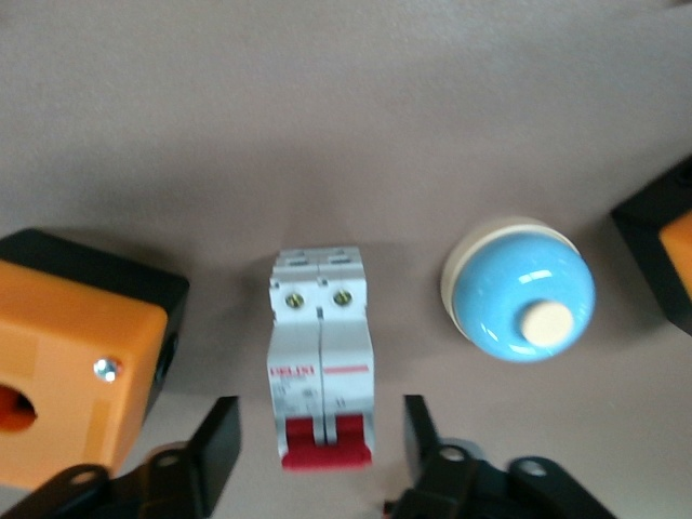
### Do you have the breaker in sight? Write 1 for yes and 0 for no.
1

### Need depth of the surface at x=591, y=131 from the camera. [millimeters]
179

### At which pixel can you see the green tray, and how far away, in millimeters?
not in this picture

